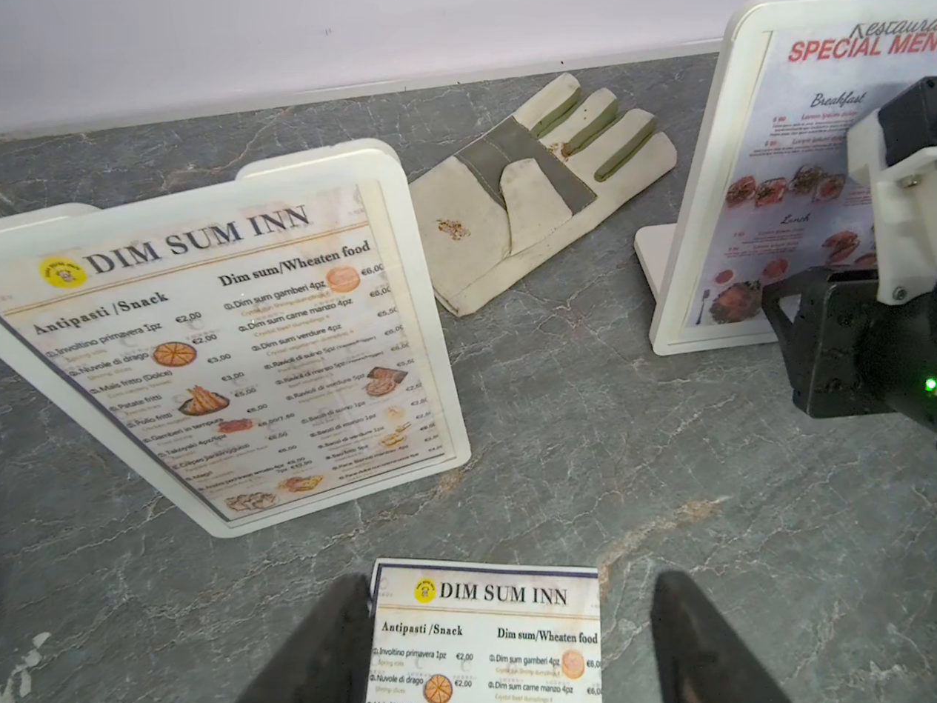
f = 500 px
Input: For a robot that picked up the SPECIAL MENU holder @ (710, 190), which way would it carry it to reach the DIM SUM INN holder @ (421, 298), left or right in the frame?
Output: left
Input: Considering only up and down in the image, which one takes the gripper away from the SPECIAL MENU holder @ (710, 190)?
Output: down
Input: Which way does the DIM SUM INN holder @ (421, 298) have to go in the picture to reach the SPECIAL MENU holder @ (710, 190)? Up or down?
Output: up
